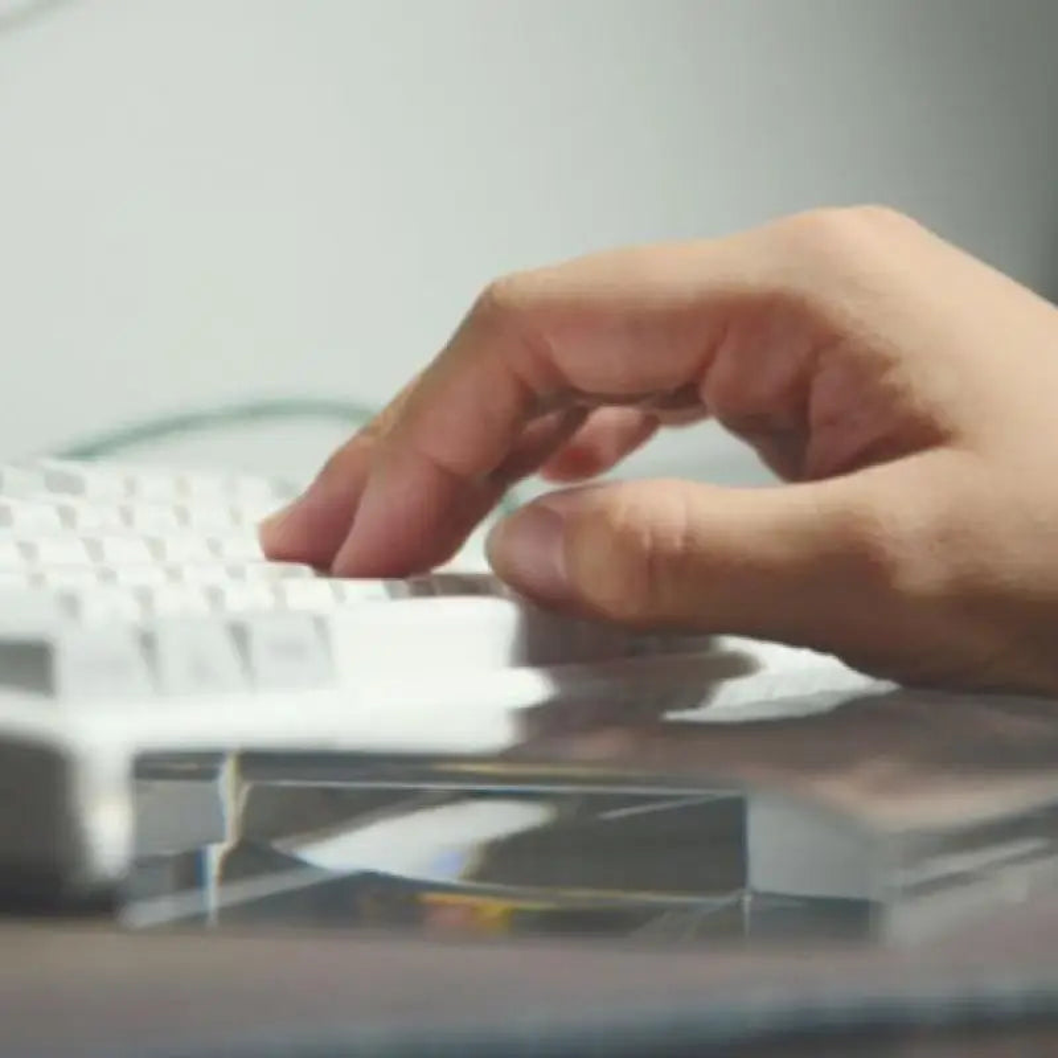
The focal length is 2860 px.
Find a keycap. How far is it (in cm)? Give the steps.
Pixel: (195, 657)
Edges: (146, 638), (249, 683)
Apparent span = sqrt((249 - 146)^2 + (683 - 638)^2) = 112 px
Physical span: about 1.7 cm
Distance from the camera = focal length * physical span / apparent span = 2860 * 1.7 / 112 = 43.4 cm
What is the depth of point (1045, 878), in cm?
39.7
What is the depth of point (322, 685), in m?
0.446
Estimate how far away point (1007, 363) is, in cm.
52.8
